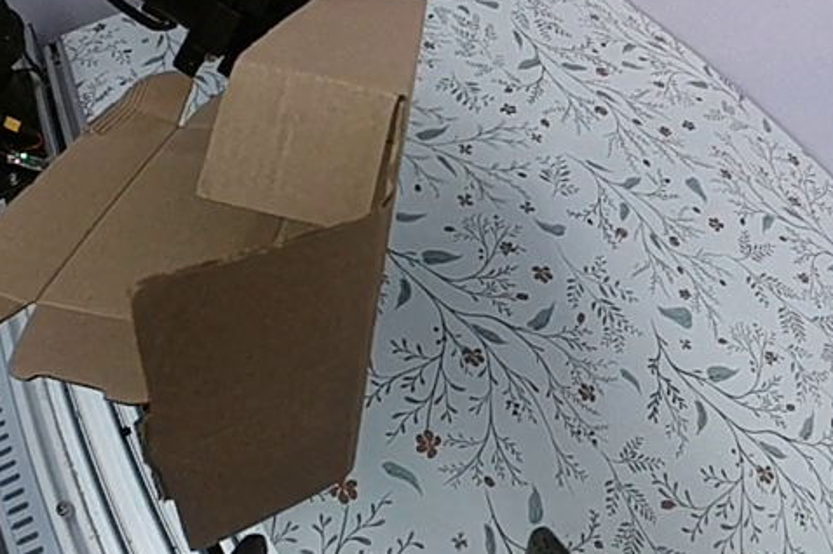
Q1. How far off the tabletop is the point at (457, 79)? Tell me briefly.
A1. It's 0.0 cm up.

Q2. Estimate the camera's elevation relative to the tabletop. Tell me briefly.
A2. It's 38.1 cm up.

